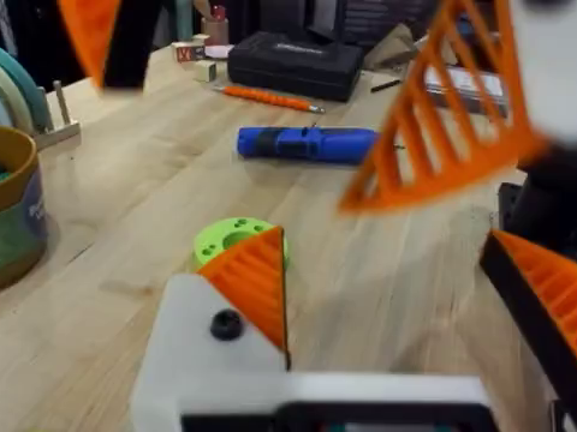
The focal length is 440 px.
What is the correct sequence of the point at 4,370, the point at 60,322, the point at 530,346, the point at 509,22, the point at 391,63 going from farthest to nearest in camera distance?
the point at 391,63 → the point at 60,322 → the point at 4,370 → the point at 530,346 → the point at 509,22

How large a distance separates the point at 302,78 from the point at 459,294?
50.4 cm

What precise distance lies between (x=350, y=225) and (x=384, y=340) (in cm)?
15.6

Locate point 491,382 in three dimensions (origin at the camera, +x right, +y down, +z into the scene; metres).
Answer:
(0.155, 0.127, 0.334)

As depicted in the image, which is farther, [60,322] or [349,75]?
[349,75]

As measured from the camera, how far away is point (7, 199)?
0.331 metres

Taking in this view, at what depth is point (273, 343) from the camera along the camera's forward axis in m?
0.134

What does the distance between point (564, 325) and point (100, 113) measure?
2.199 ft

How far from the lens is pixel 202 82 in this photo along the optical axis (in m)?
0.816

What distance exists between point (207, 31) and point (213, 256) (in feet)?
2.470

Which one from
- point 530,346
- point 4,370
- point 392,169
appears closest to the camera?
point 392,169

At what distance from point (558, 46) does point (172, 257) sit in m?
0.375

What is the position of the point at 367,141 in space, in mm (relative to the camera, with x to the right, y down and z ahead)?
(103, -98, 574)

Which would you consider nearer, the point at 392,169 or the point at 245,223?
the point at 392,169

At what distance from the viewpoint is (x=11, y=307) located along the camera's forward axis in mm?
351

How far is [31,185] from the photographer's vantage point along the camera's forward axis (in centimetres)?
35.3

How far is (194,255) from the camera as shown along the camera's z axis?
0.421 meters

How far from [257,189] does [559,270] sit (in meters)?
0.386

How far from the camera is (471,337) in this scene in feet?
1.212

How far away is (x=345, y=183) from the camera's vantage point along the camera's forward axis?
0.558 meters

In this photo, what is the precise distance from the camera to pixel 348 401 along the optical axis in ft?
0.338

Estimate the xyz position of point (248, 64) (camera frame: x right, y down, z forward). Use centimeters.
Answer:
(-7.2, -27.3, 79.0)

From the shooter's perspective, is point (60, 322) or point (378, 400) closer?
point (378, 400)
